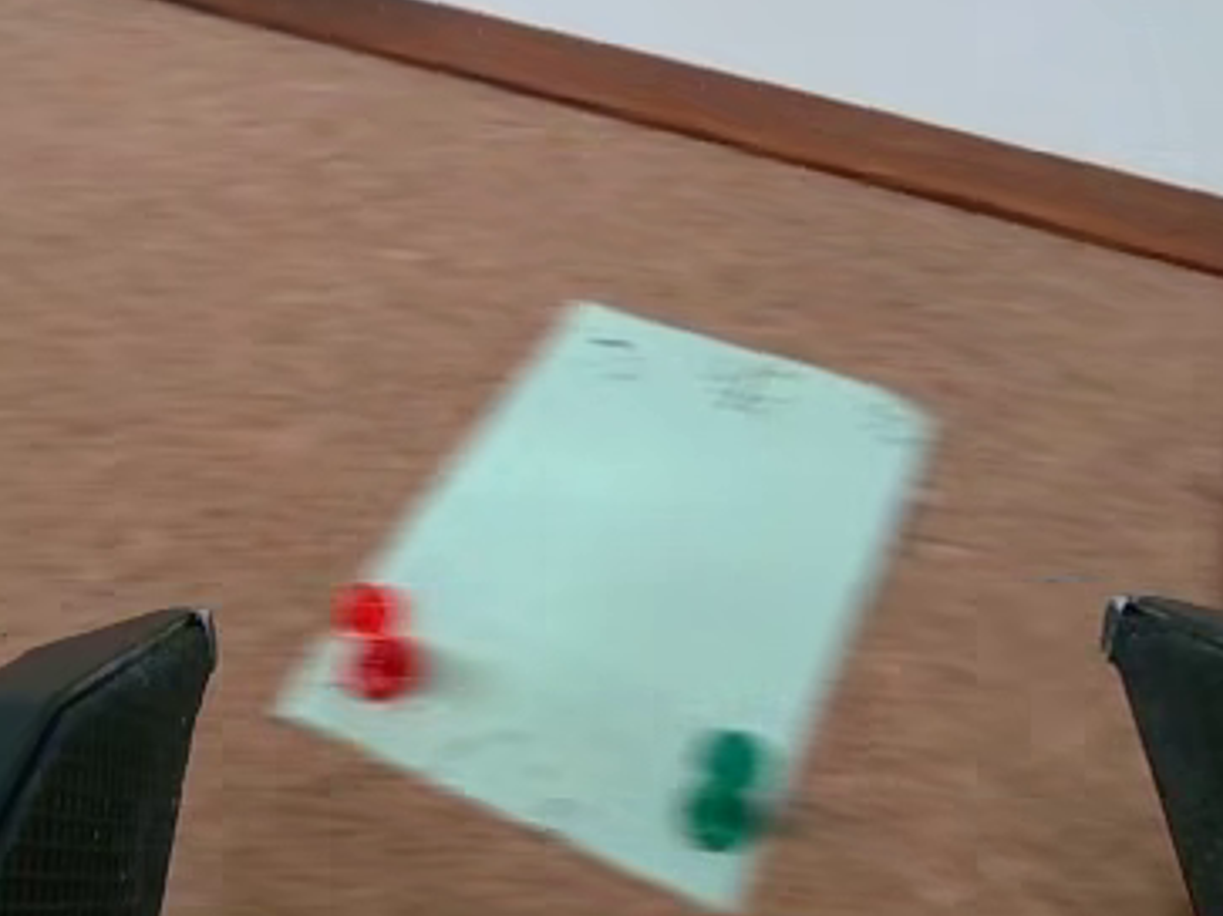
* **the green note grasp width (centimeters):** 5
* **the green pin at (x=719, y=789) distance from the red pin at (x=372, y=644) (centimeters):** 4
